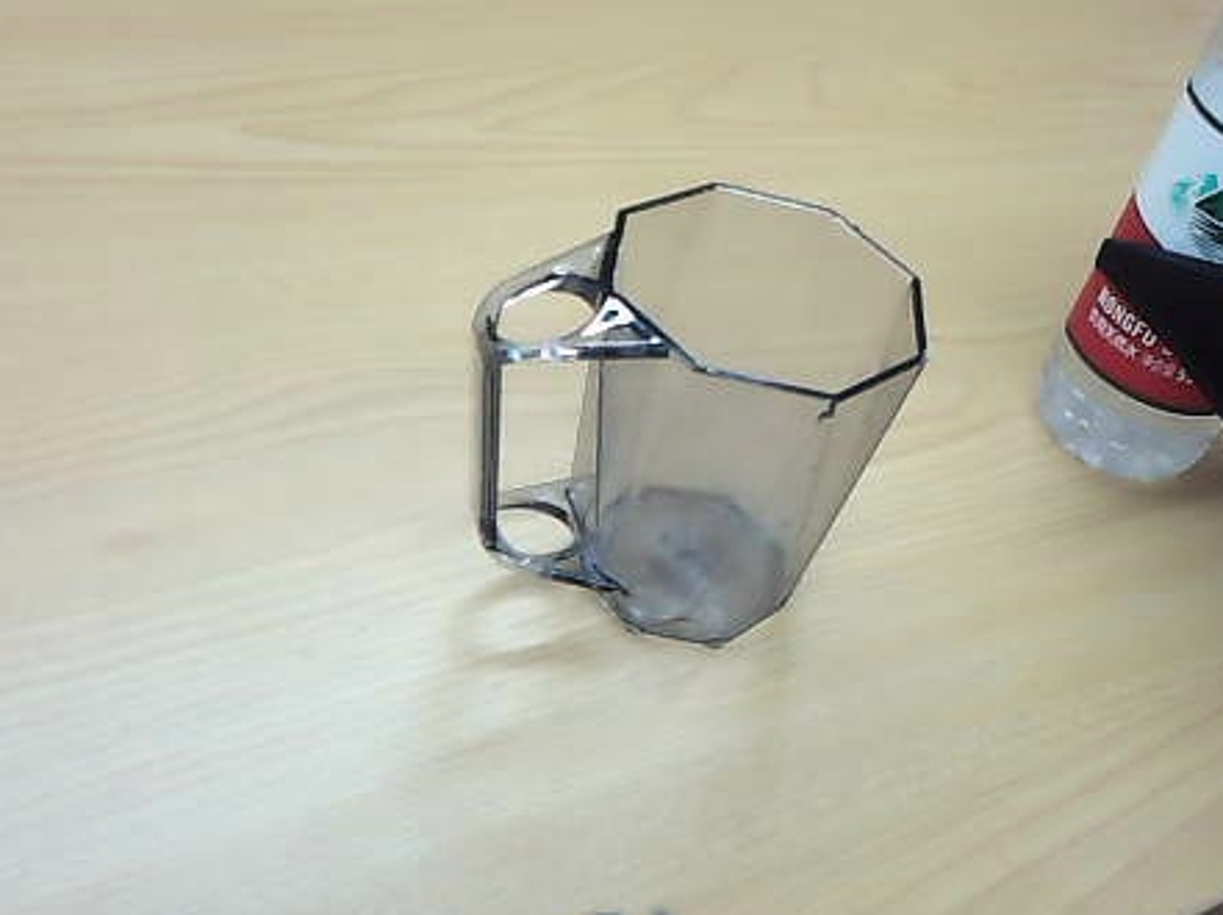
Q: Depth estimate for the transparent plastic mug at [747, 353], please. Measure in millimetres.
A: 341 mm
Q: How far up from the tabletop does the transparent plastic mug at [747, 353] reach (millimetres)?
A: 103 mm
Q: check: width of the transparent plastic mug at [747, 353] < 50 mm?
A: nope
